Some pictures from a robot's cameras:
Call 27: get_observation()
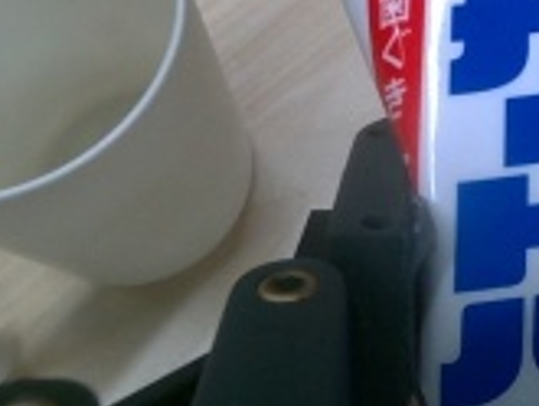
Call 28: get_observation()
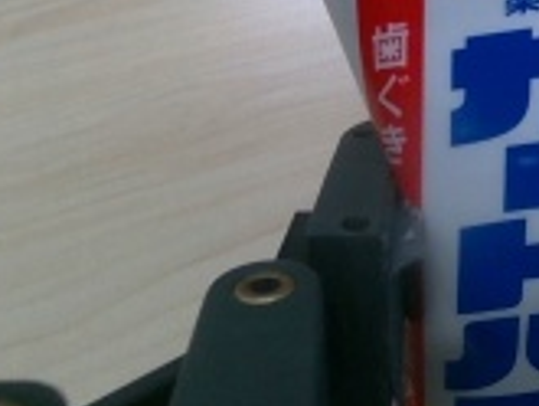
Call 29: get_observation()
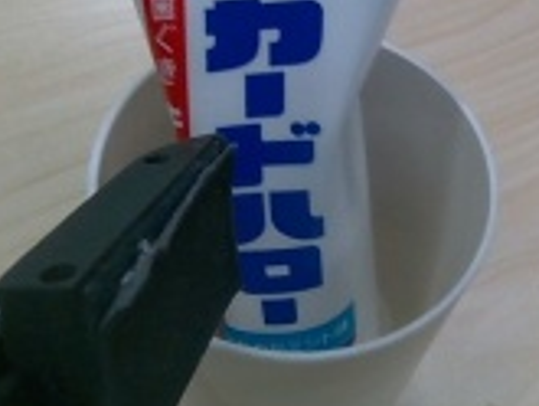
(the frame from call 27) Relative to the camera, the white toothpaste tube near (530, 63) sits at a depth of 7.5 centimeters.
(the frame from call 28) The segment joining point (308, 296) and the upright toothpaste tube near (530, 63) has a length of 3.3 centimeters.
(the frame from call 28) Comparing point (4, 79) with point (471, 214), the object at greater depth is point (4, 79).
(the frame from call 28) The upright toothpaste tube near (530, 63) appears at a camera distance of 7.1 centimeters.
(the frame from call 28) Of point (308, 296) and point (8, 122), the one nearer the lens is point (308, 296).
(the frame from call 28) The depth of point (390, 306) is 7.8 centimeters.
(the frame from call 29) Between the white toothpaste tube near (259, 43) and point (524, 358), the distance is 14.8 centimeters.
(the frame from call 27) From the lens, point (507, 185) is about 7.9 centimeters away.
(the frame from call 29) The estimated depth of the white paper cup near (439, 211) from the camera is 16.3 centimeters.
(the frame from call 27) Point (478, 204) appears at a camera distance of 8.0 centimeters.
